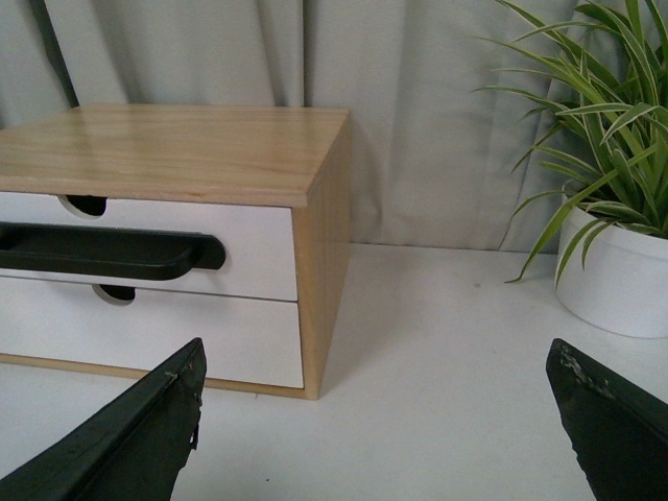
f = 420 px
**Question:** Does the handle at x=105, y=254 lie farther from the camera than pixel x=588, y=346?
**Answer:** No

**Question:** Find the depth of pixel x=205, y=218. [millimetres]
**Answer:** 296 millimetres

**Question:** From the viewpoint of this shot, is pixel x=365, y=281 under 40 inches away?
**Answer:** Yes

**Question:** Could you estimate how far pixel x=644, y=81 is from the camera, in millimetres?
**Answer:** 414 millimetres

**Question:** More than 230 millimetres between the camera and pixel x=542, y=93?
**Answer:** Yes

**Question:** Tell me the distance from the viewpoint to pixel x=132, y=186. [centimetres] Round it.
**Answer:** 29 centimetres

